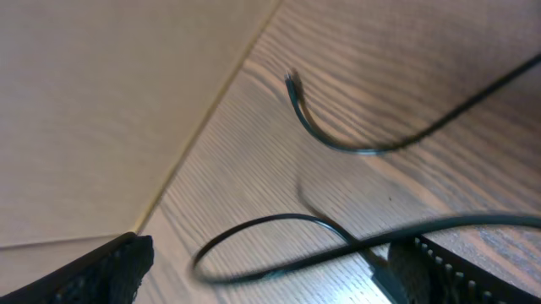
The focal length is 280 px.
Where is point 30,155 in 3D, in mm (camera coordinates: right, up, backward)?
(-197, -3, -221)

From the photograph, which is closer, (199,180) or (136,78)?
(136,78)

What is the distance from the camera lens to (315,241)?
0.225 meters

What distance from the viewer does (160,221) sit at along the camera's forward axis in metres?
0.336

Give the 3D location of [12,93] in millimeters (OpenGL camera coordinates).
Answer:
(-182, 41, -190)

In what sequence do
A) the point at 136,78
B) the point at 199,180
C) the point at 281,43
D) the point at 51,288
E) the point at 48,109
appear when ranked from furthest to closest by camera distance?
the point at 199,180 → the point at 281,43 → the point at 136,78 → the point at 48,109 → the point at 51,288

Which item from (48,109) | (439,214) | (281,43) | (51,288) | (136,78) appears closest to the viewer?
(51,288)

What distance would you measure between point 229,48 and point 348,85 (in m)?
0.129

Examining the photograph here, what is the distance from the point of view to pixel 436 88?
0.640 ft

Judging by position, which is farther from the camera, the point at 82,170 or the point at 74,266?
the point at 82,170

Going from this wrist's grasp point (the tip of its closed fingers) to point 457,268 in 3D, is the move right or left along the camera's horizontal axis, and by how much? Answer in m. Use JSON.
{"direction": "right", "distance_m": 0.049}

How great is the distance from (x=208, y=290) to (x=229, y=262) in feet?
0.136

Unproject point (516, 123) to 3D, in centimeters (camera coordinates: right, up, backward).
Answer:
(15.1, 1.8, -16.8)

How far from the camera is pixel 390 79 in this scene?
0.214 meters

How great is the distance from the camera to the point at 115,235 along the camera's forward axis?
1.114 ft

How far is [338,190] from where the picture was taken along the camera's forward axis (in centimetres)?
22.2

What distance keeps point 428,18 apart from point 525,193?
0.138 m

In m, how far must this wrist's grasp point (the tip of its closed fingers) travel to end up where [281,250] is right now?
0.155

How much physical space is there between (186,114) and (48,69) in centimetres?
12.3

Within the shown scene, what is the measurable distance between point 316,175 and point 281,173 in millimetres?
36

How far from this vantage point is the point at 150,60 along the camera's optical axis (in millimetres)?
237

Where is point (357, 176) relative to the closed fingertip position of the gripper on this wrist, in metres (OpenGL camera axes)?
(0.068, 0.015, -0.120)

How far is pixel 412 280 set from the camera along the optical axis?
0.300ft

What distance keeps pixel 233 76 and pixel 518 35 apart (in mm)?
238

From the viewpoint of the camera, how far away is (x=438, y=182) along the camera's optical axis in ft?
0.608

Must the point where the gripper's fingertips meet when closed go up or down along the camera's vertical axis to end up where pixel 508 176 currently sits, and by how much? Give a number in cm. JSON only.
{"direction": "up", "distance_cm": 1.9}

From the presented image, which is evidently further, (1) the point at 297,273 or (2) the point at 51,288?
(1) the point at 297,273
